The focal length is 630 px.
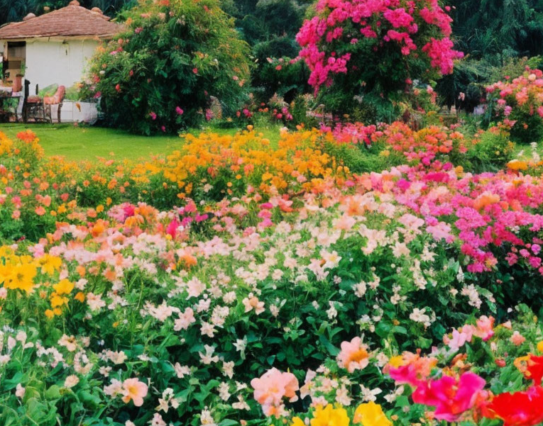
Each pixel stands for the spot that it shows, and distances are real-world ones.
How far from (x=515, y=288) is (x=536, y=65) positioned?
17.6 meters

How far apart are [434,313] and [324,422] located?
6.14 ft

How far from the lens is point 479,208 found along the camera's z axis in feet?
13.0

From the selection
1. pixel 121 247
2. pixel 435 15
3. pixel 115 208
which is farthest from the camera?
pixel 435 15

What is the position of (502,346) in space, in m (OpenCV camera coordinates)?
(0.99, 0.57, 2.70)

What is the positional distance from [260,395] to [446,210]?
7.79ft

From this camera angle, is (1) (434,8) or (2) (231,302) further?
(1) (434,8)

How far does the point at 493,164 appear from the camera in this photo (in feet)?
29.3

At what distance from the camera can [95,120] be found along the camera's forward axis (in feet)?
51.4

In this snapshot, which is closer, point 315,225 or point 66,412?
point 66,412

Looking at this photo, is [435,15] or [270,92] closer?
[435,15]

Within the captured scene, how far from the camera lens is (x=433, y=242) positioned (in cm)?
361

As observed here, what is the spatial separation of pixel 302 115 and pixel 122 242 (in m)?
9.47

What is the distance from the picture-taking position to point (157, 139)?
1231cm

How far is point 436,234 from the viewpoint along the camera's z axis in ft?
11.6

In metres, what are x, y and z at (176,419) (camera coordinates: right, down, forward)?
(-0.39, 0.86, 2.58)

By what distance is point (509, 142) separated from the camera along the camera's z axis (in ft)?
31.0

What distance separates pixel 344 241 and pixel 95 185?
345 centimetres

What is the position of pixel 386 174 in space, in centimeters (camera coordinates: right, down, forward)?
(80, -27, 440)

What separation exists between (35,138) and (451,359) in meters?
5.48

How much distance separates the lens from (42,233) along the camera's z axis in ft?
17.1

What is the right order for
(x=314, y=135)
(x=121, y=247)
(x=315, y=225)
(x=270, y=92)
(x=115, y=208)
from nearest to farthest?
(x=121, y=247)
(x=315, y=225)
(x=115, y=208)
(x=314, y=135)
(x=270, y=92)

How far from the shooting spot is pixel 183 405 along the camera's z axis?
2.47m
